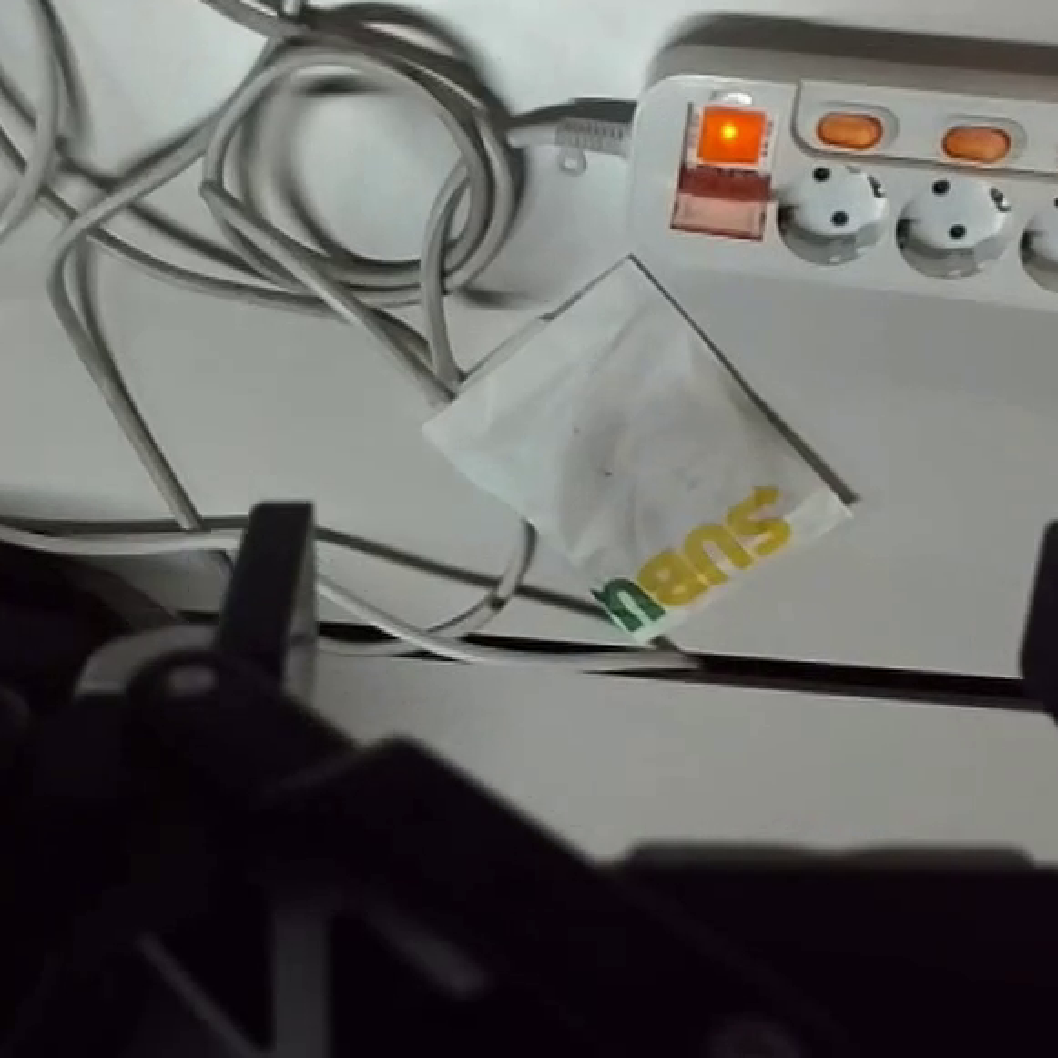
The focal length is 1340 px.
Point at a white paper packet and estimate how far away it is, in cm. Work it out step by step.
Position in the image: (605, 427)
Endpoints: (520, 336), (732, 578)
Apparent span = √((732 − 520)² + (578 − 336)²) = 322 px
True span ≈ 14.9 cm
Distance from the camera = focal length × true span ÷ apparent span = 1340 × 14.9 ÷ 322 = 62.0 cm
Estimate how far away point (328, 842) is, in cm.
8.9
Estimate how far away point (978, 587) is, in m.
0.604
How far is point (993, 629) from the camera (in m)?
0.614
